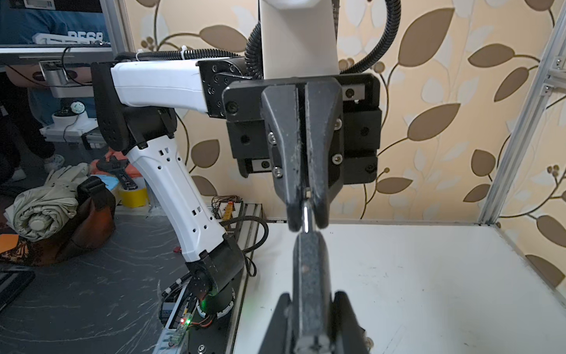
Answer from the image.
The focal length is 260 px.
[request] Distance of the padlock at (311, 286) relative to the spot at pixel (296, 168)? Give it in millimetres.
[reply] 47 millimetres
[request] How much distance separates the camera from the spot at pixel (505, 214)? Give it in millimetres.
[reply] 728 millimetres
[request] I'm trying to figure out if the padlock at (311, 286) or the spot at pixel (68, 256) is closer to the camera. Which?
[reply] the padlock at (311, 286)
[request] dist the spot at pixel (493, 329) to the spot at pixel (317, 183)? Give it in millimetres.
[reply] 624 millimetres
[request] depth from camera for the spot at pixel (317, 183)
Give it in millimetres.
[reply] 107 millimetres
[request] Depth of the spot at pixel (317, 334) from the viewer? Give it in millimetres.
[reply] 71 millimetres
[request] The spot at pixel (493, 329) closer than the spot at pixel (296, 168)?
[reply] nope
